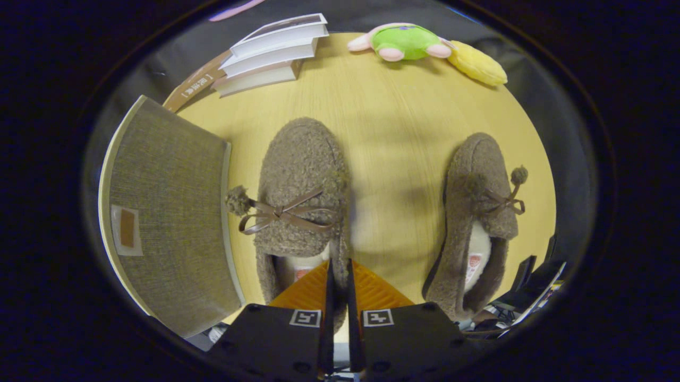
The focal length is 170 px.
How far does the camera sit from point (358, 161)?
196mm

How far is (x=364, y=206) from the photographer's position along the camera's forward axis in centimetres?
18.7

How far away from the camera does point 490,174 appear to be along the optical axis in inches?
4.59

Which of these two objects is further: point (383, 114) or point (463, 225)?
point (383, 114)

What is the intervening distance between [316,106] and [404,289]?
295mm

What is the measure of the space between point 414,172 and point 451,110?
0.511ft

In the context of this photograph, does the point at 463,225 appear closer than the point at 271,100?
Yes

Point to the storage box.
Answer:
(170, 212)

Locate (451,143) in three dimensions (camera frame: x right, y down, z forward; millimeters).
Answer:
(146, -86, 196)

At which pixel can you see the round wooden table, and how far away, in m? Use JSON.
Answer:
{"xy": [398, 122], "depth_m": 0.204}

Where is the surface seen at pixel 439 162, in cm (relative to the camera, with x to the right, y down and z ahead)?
(12.0, -5.2, 19.2)

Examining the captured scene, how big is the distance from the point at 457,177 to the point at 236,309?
32.2 centimetres

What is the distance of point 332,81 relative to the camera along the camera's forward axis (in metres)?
0.222

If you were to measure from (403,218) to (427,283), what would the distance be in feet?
0.313

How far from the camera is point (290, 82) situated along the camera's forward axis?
22.2cm

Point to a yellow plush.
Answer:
(478, 66)

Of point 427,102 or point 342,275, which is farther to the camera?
point 427,102

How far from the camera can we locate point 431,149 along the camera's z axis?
7.69 inches

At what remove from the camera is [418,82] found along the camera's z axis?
0.718ft

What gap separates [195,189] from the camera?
133 mm
